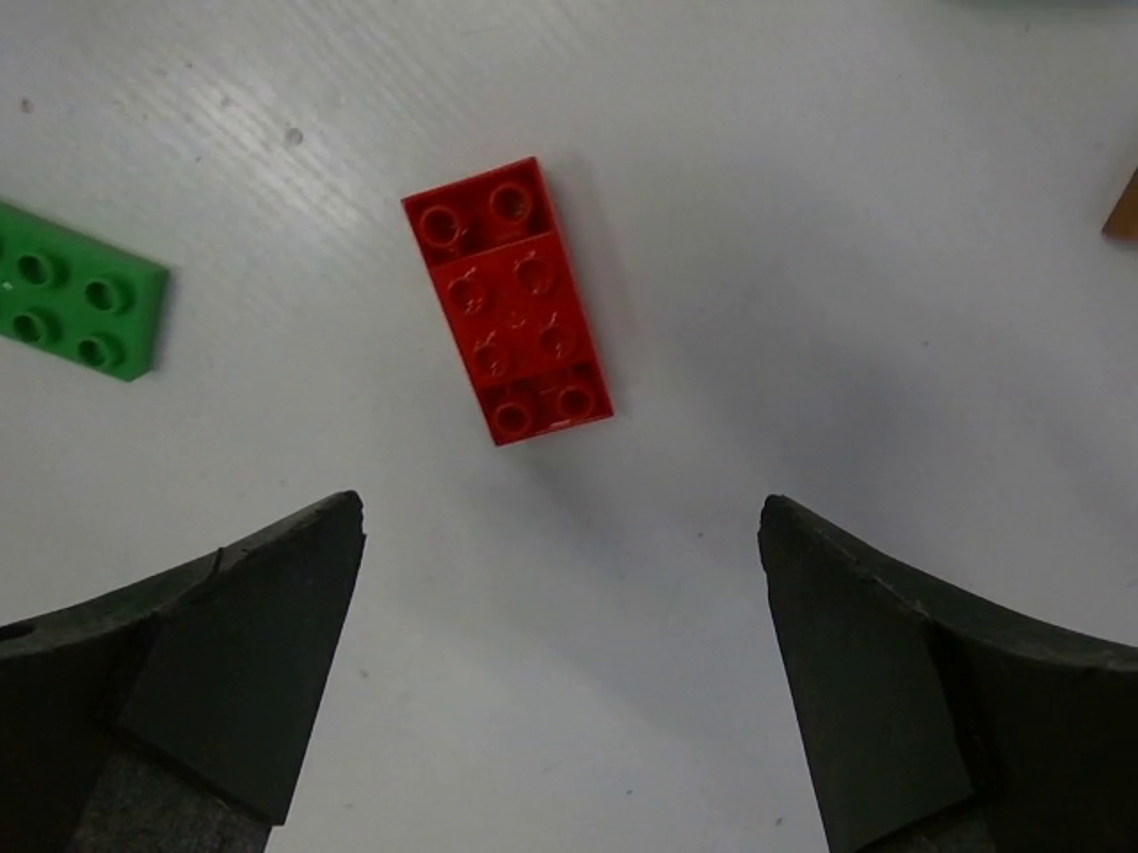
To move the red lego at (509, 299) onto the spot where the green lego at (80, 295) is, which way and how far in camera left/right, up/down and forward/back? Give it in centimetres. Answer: 10.7 left, 0.3 up and 0.9 forward
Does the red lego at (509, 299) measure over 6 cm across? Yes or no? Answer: no
